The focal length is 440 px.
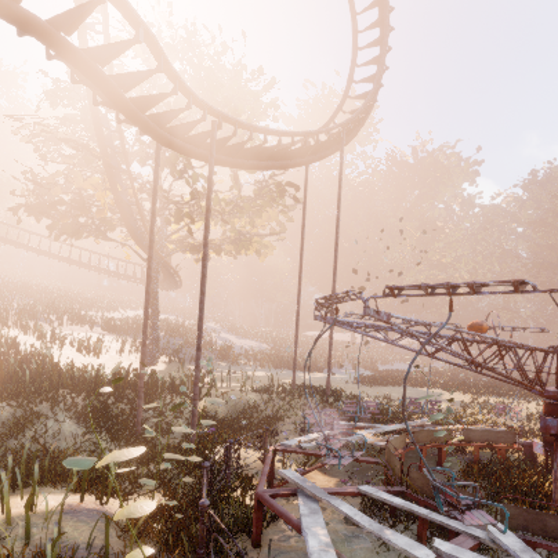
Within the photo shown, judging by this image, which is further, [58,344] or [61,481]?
[58,344]

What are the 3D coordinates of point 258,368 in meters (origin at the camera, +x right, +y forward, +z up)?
(-1.55, 34.62, -7.22)

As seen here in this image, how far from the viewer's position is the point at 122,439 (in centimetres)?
1260

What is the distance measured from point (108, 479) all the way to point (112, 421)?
4.71m

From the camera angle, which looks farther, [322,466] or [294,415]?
[294,415]

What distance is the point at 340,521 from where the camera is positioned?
783cm

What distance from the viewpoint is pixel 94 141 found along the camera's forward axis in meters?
24.6

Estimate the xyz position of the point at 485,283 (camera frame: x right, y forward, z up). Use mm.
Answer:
(2388, 5026, -77)

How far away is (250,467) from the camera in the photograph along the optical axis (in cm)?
1152

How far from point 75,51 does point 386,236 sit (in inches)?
2324

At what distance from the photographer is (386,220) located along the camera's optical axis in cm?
6402

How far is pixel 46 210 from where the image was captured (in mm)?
25853

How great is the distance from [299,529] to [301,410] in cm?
1137

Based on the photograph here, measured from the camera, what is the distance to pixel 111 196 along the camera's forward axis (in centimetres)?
2810

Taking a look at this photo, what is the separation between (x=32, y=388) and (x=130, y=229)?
12597mm

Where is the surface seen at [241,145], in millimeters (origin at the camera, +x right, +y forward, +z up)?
(-1221, 15295, 4306)

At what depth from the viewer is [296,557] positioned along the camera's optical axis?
649 cm

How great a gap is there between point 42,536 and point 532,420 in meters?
19.4

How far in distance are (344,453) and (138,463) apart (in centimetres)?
639

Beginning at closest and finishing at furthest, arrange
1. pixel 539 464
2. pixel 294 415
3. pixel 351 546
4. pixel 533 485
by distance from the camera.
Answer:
pixel 351 546, pixel 533 485, pixel 539 464, pixel 294 415

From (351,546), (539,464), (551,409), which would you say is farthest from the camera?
(539,464)

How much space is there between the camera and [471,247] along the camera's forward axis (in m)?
66.7
